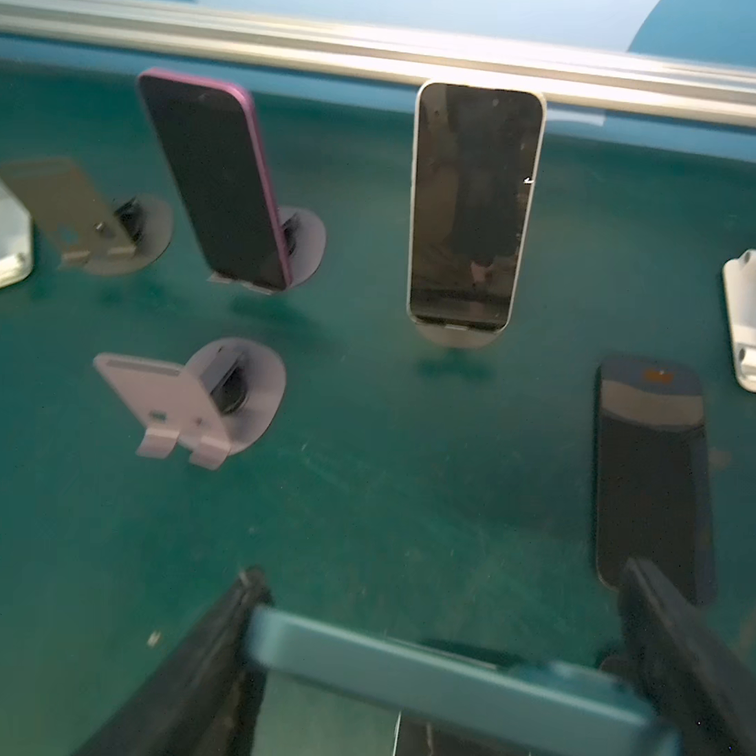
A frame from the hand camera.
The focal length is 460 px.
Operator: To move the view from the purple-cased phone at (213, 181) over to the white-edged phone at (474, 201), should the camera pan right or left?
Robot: right
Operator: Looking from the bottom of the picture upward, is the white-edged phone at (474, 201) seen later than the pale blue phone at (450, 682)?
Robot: yes
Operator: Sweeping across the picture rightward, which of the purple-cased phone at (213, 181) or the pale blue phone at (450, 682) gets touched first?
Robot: the purple-cased phone
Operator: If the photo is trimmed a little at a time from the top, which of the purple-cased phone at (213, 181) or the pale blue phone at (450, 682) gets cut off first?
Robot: the purple-cased phone
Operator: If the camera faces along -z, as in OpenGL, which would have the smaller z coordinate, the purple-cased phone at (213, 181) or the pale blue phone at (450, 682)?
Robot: the purple-cased phone
